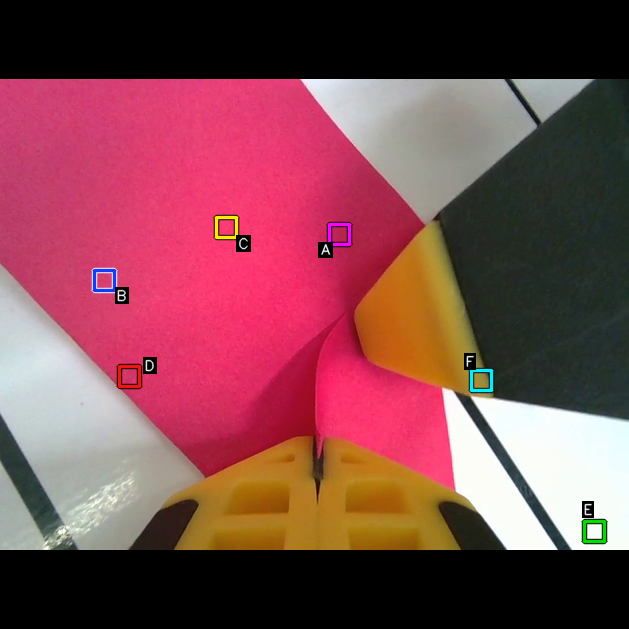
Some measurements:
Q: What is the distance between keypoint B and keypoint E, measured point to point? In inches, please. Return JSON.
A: {"result_in": 6.1}
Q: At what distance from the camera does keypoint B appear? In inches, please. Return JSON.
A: {"result_in": 3.7}
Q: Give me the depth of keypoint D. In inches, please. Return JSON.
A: {"result_in": 3.5}
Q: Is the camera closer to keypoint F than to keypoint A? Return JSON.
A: {"result": true}
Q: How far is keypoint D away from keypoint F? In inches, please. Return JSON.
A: {"result_in": 3.0}
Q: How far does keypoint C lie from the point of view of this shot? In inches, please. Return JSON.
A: {"result_in": 4.1}
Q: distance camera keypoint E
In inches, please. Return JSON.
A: {"result_in": 4.5}
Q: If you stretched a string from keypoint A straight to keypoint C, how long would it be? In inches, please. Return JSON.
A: {"result_in": 1.3}
